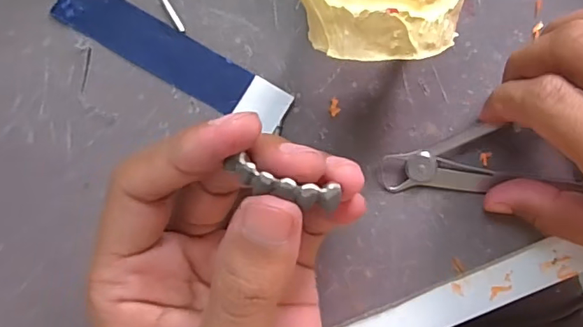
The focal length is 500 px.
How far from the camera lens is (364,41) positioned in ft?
0.469

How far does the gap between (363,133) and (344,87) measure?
0.072ft

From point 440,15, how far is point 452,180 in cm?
8.3

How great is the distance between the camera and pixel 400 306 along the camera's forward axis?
0.213 meters

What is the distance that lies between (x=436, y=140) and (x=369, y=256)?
0.057 metres

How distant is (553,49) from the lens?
0.509ft

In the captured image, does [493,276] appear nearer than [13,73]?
Yes

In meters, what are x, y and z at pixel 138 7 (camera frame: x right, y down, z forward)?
(-0.061, -0.066, 0.223)

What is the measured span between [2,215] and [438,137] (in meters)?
0.175

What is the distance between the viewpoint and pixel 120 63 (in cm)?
22.5

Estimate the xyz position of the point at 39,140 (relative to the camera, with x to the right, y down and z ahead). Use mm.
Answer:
(-97, -11, 227)

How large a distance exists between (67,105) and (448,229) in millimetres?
165

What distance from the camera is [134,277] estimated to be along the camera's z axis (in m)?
0.169

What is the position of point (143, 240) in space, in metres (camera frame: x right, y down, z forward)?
(-0.042, 0.022, 0.166)

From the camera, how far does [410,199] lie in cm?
20.9

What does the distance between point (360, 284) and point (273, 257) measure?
0.083 m

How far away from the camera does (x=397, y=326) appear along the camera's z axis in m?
0.213

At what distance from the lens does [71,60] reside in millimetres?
226

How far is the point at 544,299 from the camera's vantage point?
40.6cm
